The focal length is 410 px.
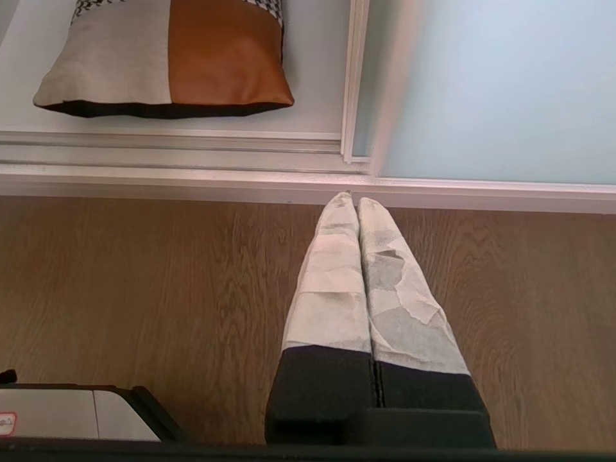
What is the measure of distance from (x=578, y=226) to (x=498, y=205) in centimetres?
16.3

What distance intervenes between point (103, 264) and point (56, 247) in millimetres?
99

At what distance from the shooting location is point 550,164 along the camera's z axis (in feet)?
2.30

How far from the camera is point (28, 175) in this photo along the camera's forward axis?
757 mm

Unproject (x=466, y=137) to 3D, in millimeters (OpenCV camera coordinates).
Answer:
(254, -149, 655)

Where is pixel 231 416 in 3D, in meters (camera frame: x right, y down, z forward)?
(-0.122, 0.299, 0.665)

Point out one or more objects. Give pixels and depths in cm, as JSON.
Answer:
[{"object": "sliding wardrobe door", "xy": [545, 90], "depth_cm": 55.1}]

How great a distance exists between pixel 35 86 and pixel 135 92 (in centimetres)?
28.8

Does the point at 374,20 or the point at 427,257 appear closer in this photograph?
the point at 374,20

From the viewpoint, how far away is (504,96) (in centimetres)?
56.6

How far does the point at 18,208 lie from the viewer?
804mm

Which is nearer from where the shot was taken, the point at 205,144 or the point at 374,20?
the point at 374,20

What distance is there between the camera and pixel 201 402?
2.212 feet

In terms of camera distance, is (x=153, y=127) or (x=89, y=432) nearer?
(x=89, y=432)

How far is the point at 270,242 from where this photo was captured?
2.535ft

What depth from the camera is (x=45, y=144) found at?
2.544ft

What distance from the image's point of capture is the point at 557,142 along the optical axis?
2.135 ft

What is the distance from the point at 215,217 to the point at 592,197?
698 mm
